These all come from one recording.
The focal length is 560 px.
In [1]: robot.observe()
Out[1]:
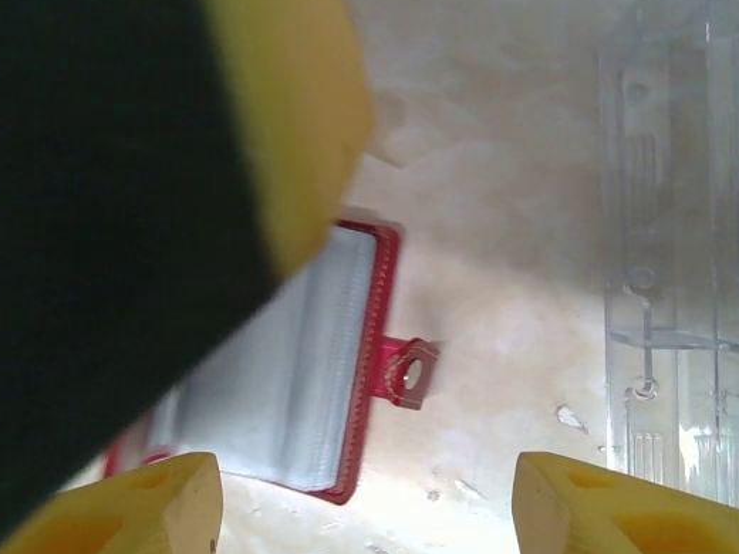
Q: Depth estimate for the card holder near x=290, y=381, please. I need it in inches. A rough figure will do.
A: Around 8 inches
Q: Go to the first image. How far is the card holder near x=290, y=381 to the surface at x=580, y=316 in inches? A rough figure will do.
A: Around 4 inches
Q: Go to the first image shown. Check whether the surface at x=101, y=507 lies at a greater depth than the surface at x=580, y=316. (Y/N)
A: N
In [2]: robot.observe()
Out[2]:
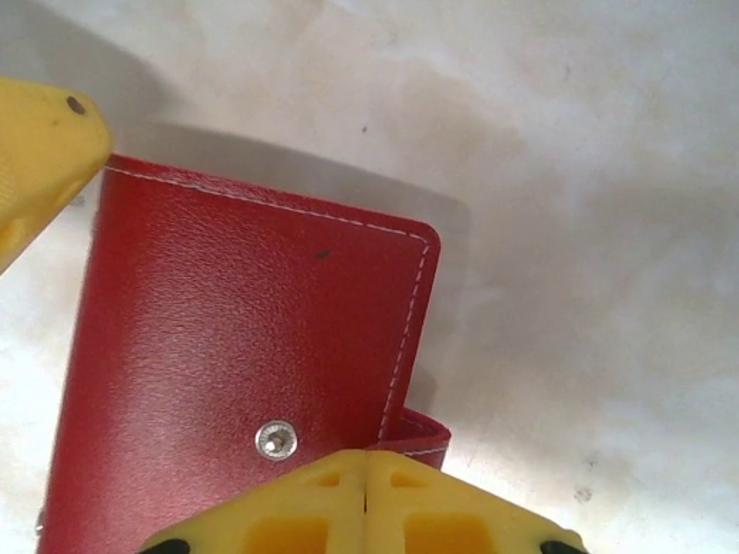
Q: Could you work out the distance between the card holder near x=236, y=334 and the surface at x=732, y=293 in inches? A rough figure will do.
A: Around 4 inches
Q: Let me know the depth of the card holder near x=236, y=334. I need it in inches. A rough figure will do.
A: Around 5 inches
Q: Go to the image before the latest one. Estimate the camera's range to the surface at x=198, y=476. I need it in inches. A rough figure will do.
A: Around 3 inches
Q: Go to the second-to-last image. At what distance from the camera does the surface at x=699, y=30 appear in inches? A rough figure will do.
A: Around 7 inches
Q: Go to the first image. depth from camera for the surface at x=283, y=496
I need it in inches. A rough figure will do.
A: Around 9 inches
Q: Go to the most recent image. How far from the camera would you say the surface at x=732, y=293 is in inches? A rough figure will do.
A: Around 5 inches
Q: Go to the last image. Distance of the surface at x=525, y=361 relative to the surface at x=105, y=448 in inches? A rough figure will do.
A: Around 4 inches
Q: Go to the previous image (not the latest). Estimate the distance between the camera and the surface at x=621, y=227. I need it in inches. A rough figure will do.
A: Around 7 inches
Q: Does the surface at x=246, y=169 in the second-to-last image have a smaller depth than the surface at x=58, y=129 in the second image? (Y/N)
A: Y
